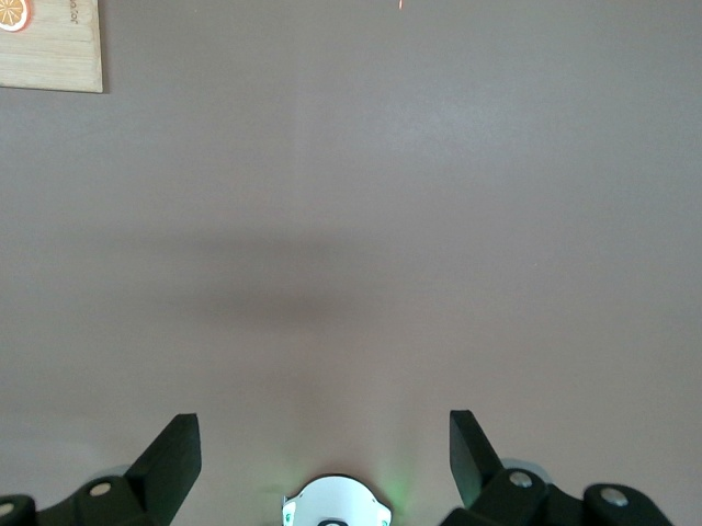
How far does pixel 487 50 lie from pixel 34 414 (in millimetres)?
939

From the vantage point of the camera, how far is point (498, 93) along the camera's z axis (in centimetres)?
58.8

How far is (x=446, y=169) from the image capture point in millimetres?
614

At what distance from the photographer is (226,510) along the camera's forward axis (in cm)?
76.0

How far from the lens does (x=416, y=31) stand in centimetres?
57.6

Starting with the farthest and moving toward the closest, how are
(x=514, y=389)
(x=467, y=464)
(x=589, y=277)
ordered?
(x=514, y=389) → (x=589, y=277) → (x=467, y=464)

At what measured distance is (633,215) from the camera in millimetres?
616

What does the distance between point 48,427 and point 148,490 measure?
32.21 inches

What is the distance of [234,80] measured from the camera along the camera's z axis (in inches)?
23.61

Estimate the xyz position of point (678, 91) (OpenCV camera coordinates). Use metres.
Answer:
(0.446, -0.238, 0.578)

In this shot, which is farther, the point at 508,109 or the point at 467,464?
the point at 508,109

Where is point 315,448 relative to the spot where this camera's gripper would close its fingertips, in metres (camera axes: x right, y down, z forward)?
(-0.055, 0.256, 0.560)

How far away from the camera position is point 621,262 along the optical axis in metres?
0.632

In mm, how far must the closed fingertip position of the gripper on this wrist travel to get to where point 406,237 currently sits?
493

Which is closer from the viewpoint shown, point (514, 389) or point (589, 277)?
point (589, 277)

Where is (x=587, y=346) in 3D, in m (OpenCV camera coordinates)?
(0.367, 0.129, 0.663)

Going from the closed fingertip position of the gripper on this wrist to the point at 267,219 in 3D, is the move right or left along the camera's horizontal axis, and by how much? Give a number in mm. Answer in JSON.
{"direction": "left", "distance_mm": 120}

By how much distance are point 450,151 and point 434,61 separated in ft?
0.406

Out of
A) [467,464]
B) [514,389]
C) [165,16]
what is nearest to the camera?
[467,464]

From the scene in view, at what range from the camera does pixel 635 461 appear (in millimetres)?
702

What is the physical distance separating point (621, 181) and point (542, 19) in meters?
0.252

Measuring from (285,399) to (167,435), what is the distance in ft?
1.973

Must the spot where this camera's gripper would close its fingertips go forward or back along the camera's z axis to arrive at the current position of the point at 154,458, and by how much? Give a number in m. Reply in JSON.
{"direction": "back", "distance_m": 0.045}

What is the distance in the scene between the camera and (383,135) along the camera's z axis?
0.607 m

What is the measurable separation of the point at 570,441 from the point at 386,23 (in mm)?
709

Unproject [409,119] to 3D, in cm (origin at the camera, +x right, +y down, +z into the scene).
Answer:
(7.9, -20.6, 60.1)

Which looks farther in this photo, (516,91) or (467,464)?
(516,91)
